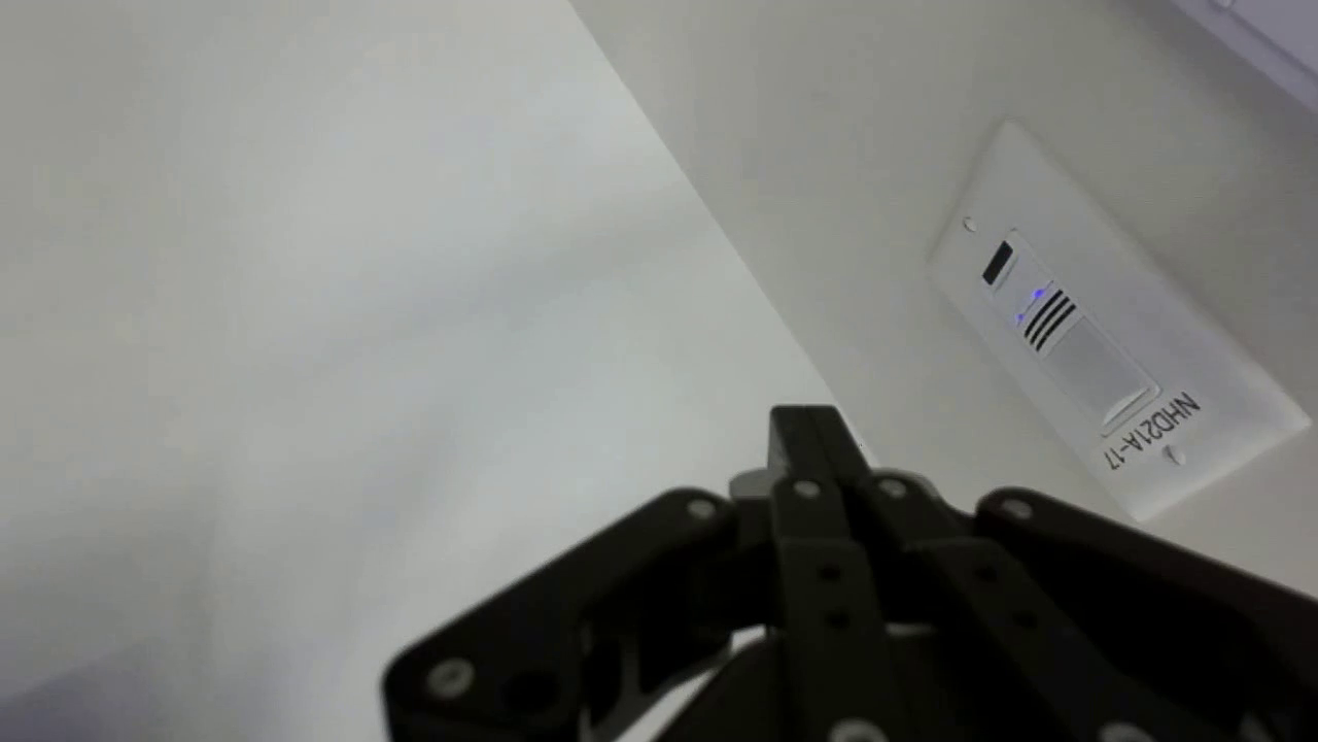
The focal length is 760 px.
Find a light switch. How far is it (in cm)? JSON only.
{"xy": [1099, 329], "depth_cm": 22.6}
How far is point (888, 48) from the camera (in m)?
0.273
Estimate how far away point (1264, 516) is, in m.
0.202
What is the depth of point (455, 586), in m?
0.367
